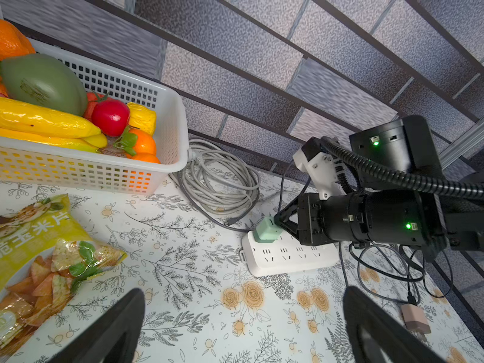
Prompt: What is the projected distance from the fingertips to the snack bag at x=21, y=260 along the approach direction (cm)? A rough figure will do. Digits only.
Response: 9

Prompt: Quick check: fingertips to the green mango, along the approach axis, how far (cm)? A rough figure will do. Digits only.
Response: 26

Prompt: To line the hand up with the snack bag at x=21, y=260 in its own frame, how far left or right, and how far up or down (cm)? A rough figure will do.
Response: 22 to the left, 7 down

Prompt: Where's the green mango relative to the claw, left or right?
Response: left

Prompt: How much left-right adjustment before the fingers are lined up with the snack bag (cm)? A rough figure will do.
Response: 22 to the left

